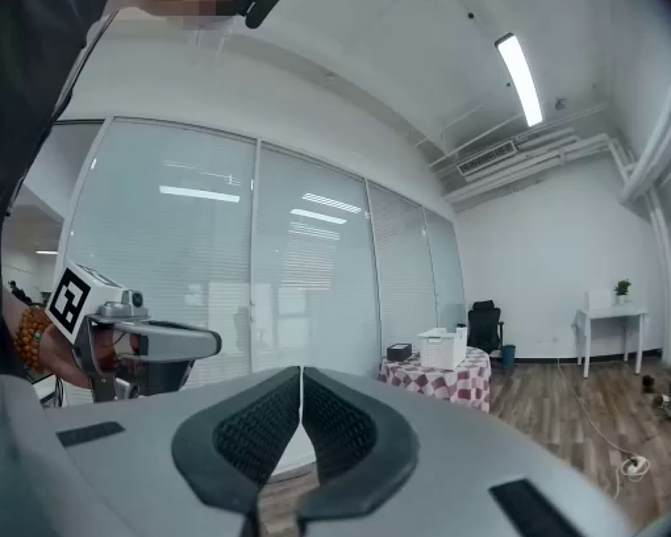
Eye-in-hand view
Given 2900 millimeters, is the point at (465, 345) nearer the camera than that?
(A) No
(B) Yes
(B) Yes
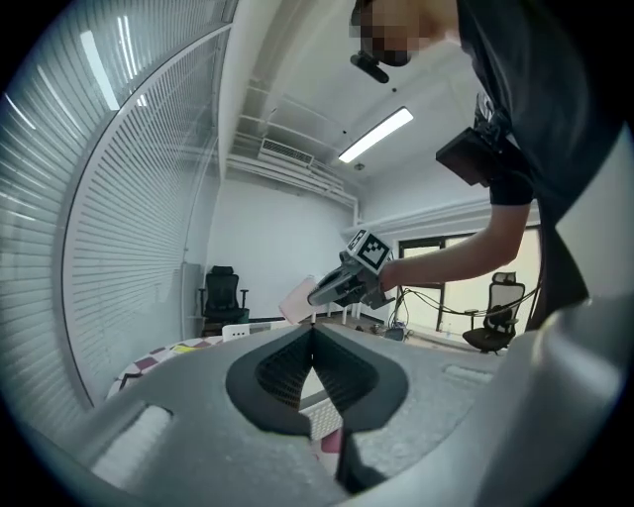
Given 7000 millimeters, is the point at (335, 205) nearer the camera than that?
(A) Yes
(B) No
(A) Yes
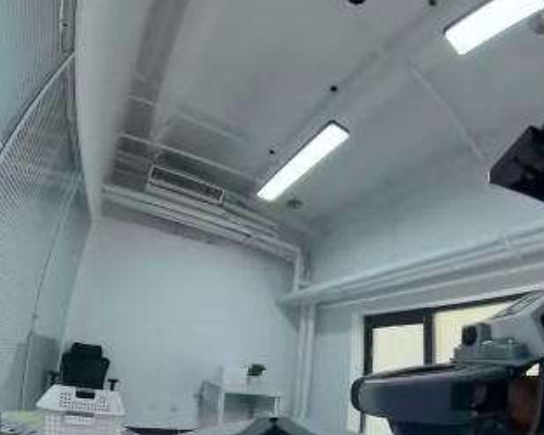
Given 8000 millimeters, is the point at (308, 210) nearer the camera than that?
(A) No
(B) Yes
(B) Yes
